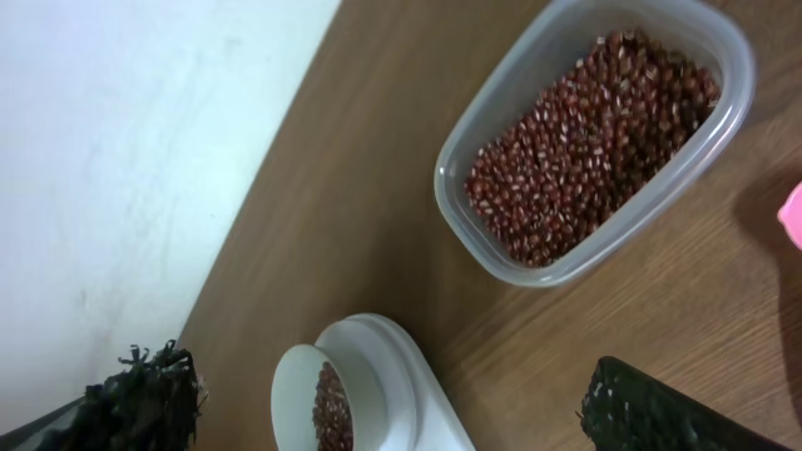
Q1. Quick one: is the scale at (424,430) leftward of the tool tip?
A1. No

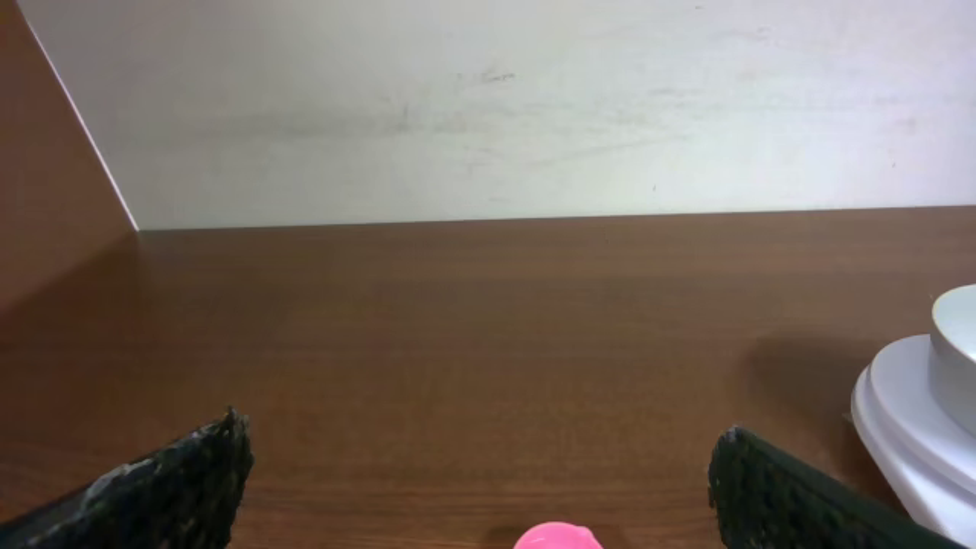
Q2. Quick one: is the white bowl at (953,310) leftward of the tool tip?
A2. No

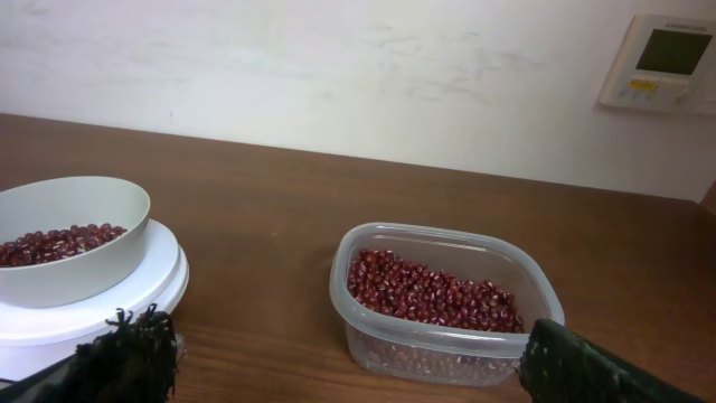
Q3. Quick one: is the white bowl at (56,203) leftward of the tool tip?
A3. Yes

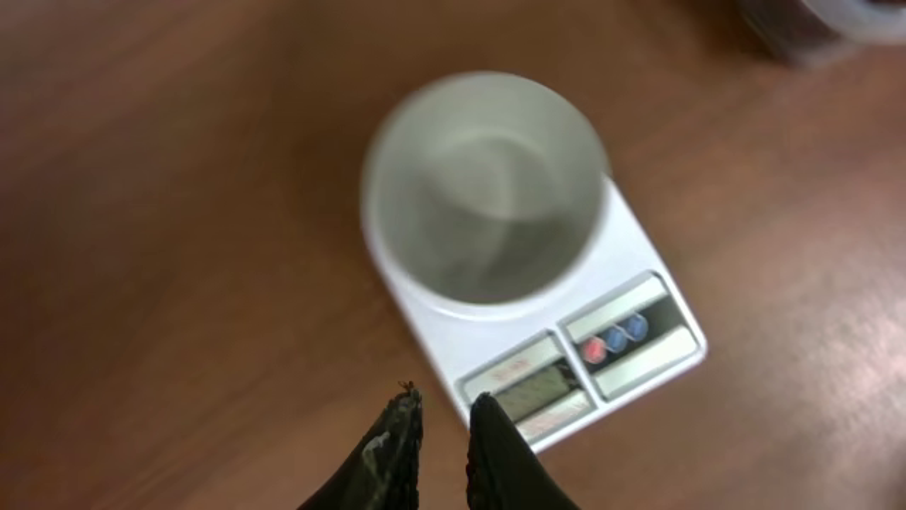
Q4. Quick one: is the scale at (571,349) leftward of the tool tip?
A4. No

